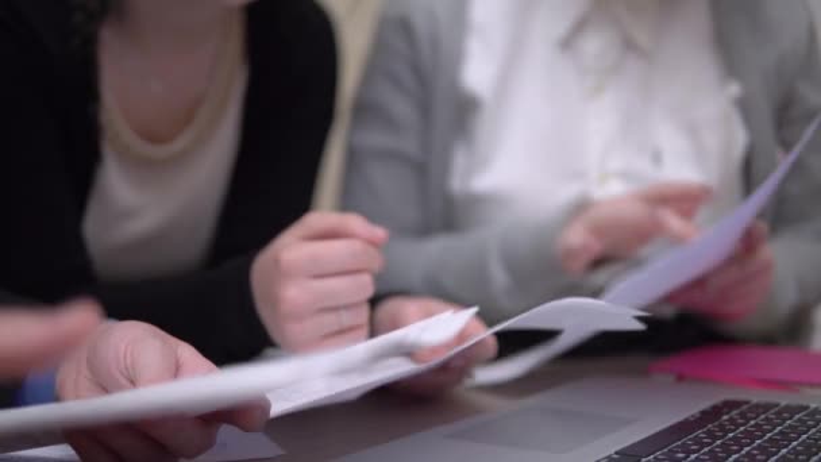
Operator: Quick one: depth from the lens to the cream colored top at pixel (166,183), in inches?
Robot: roughly 42.5 inches
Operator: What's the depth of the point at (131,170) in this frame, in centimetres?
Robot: roughly 105.8 centimetres
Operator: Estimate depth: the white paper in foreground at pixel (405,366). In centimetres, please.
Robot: roughly 78.3 centimetres
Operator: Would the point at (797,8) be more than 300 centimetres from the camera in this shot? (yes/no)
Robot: no
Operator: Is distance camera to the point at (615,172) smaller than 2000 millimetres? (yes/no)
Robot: yes
